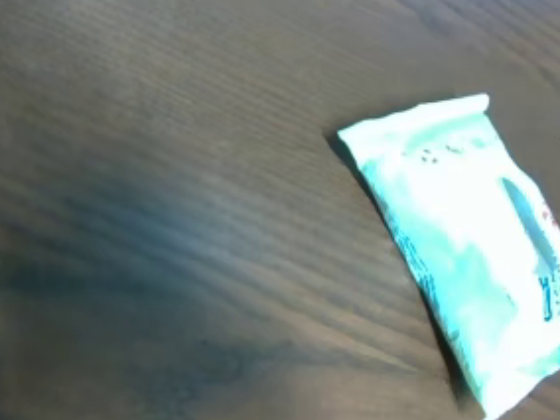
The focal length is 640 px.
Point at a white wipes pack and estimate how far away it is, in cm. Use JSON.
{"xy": [468, 217], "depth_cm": 24.6}
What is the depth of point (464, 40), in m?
0.325
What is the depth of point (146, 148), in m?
0.230
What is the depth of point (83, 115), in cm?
22.4
